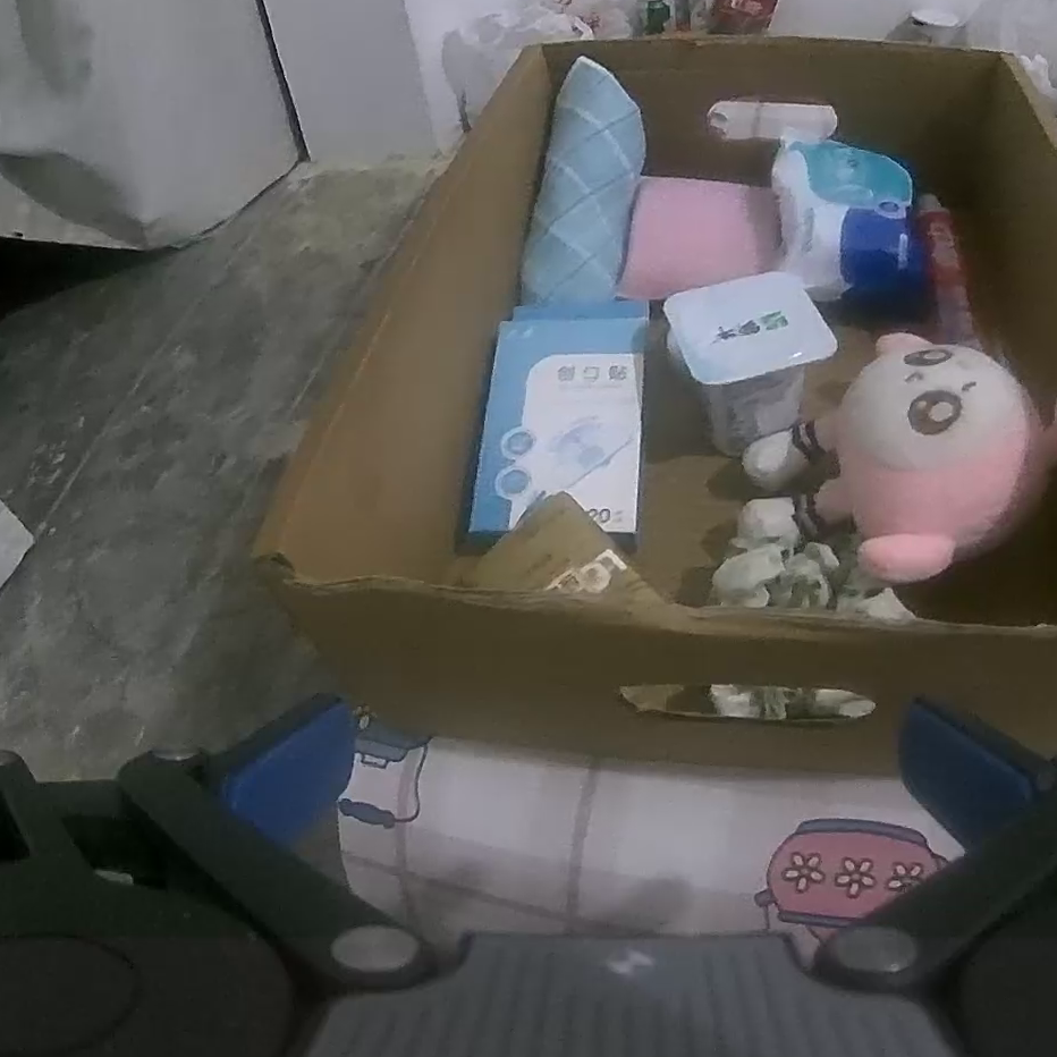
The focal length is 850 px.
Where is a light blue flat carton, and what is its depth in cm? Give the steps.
Location: (558, 428)
Opposite edges: (482, 420), (642, 426)
Span in pixels = sqrt((642 - 482)^2 + (426 - 420)^2) = 160 px
Physical span ≈ 6.6 cm
Distance from the camera = focal length * physical span / span in pixels = 850 * 6.6 / 160 = 35.1 cm
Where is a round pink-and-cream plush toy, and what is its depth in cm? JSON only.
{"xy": [932, 453], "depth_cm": 25.4}
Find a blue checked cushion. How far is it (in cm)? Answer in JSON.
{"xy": [586, 184], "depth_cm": 42.9}
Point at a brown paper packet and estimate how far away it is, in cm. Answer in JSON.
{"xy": [561, 552], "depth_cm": 28.2}
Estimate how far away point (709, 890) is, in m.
0.252
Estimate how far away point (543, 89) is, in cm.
45.9
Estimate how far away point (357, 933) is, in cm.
6.2
